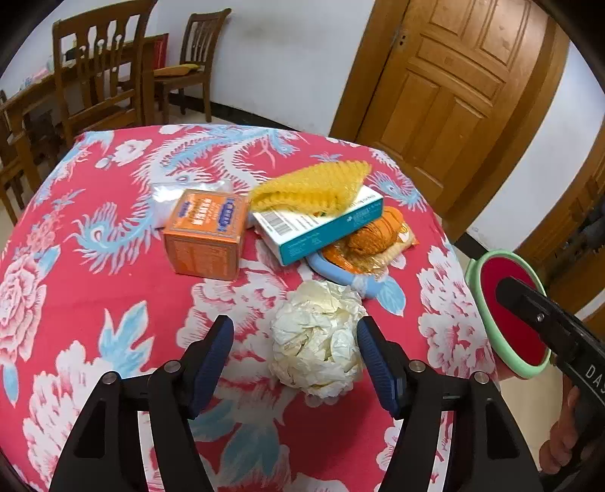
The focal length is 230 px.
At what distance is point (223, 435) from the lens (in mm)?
102

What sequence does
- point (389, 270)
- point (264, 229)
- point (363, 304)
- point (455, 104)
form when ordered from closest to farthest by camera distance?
point (264, 229), point (363, 304), point (389, 270), point (455, 104)

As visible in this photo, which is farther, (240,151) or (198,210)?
(240,151)

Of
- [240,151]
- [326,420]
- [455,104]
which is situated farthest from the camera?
[455,104]

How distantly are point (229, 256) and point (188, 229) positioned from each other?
3.1 cm

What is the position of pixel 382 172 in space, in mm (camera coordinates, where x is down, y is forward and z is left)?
(-133, 324, -130)

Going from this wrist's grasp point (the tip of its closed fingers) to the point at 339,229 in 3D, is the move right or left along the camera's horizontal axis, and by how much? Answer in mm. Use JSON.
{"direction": "right", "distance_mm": 29}

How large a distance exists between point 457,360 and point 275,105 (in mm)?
1573

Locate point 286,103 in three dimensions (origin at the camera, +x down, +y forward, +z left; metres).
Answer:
(-0.969, 1.224, 0.067)

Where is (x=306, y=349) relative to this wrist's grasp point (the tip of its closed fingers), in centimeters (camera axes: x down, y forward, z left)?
(0.8, -2.6, -0.4)

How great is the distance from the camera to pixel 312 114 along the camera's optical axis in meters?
1.202

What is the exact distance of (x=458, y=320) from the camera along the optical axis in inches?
7.41

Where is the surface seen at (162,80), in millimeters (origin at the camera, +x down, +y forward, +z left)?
(-1078, 916, 812)

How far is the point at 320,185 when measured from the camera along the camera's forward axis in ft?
0.502

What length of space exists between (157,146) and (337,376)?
1.082 feet

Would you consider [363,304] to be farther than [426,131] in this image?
No

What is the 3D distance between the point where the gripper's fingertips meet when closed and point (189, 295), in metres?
0.078

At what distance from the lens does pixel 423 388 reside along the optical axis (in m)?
0.060

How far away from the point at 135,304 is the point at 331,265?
0.493 feet

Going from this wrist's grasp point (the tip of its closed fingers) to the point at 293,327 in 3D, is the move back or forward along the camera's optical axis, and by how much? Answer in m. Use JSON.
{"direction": "back", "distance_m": 0.021}

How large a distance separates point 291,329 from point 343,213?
86 millimetres

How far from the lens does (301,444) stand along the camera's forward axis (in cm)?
10.8

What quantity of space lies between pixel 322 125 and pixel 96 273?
54.52 inches

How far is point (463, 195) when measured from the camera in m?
1.135

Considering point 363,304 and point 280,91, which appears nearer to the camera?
point 363,304

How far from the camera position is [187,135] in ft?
0.907

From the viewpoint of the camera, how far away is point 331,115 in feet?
3.767
